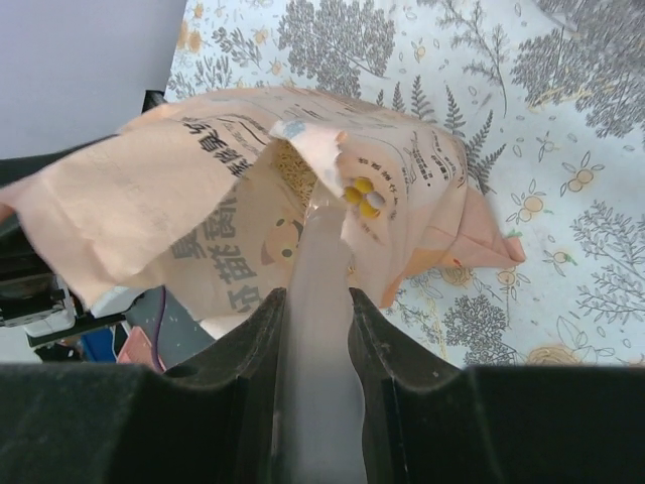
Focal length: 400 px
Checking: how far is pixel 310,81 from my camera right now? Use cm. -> Approximately 41.5 cm.
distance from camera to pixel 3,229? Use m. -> Close to 0.203 m.
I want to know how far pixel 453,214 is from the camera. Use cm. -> Roughly 26.1 cm from the viewpoint.
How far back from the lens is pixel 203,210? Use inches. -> It's 6.9 in away.
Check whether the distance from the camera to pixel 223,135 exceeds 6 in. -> Yep
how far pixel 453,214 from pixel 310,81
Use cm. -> Straight line: 23.8 cm.
